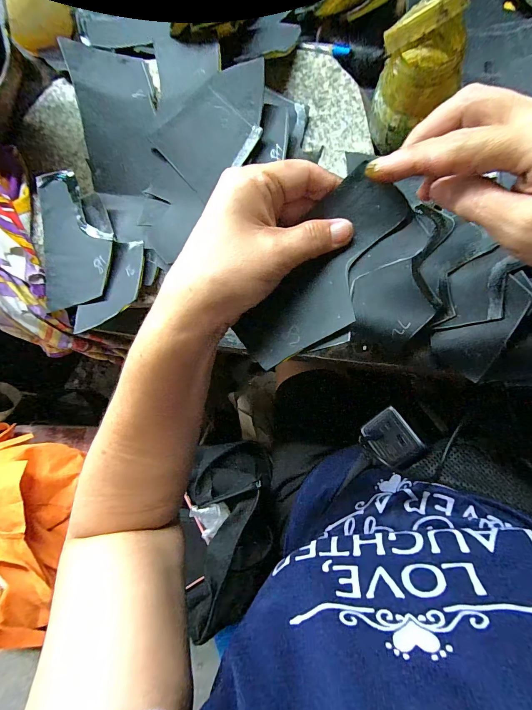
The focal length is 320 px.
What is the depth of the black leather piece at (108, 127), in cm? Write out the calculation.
Edge pixels: (102, 49), (138, 195)
Actual size ≈ 15.6 cm
Size in the image = sqrt((138 - 102)^2 + (195 - 49)^2) = 150 px
Depth = focal length * actual size / size in the image = 320 * 15.6 / 150 = 33.3 cm
